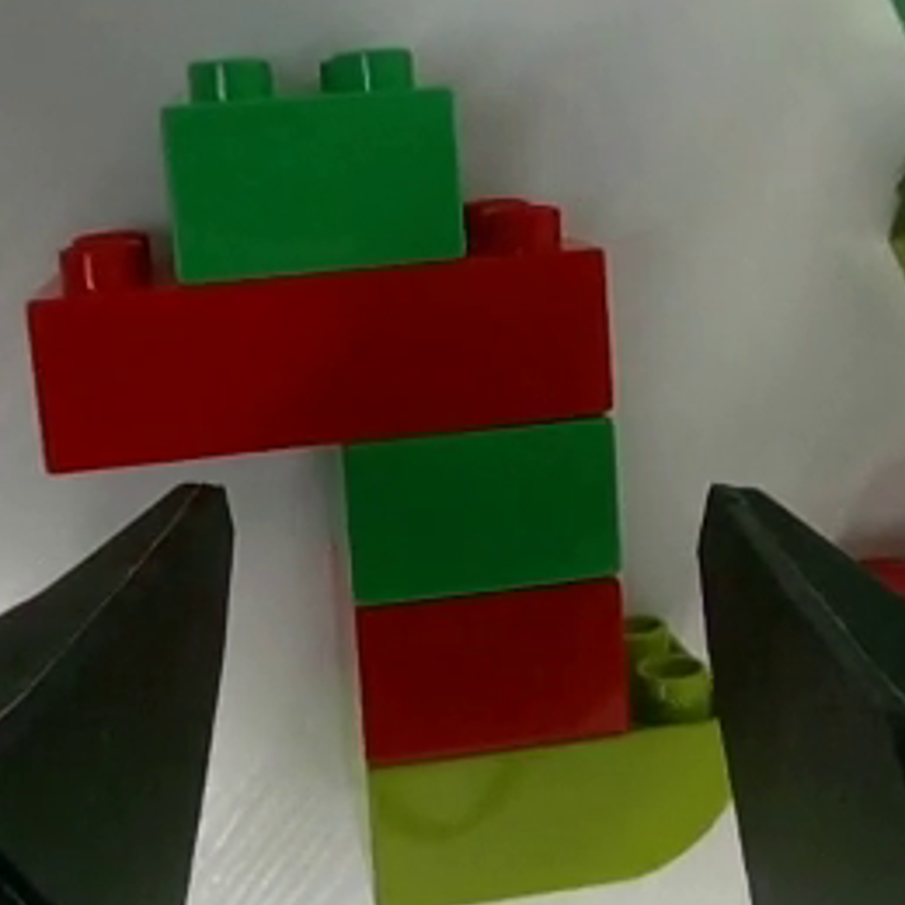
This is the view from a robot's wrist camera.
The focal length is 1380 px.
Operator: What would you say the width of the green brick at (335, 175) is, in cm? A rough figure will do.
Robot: 2
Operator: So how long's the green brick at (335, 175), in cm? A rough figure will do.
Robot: 3
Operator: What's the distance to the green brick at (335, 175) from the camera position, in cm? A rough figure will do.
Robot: 15
